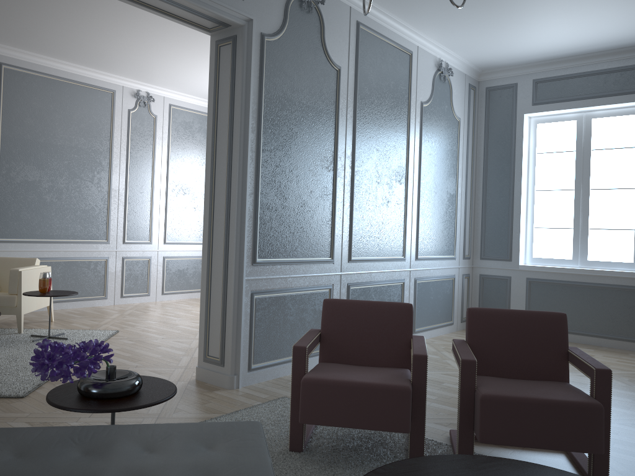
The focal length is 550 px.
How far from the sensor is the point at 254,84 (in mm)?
3367

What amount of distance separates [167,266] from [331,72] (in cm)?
420

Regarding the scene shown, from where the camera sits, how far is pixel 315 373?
231cm

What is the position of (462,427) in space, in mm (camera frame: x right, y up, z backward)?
(585, -804, -2213)

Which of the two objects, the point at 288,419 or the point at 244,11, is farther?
the point at 244,11

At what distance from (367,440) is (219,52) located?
95.3 inches

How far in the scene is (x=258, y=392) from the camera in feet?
10.7

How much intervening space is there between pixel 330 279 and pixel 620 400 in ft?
6.52

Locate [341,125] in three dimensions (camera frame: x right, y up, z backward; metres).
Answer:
(0.18, 0.76, -4.06)

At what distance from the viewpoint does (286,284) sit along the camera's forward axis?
3.63m

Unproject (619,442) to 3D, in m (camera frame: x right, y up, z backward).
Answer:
(1.45, -1.03, -2.65)

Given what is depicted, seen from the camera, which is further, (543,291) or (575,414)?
(543,291)

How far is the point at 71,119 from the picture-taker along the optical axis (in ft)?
20.3

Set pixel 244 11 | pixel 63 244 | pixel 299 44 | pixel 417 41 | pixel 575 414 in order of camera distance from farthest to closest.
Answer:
1. pixel 63 244
2. pixel 417 41
3. pixel 299 44
4. pixel 244 11
5. pixel 575 414

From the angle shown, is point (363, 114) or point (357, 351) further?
point (363, 114)

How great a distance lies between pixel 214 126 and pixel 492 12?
8.06 feet

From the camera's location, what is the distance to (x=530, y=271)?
553 cm

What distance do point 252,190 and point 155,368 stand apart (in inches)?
55.5

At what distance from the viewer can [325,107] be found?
391cm

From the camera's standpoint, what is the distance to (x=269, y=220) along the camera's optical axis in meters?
3.49

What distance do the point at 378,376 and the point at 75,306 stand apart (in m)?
4.99

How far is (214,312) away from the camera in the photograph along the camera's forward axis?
3396mm

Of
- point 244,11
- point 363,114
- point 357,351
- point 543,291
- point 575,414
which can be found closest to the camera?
point 575,414
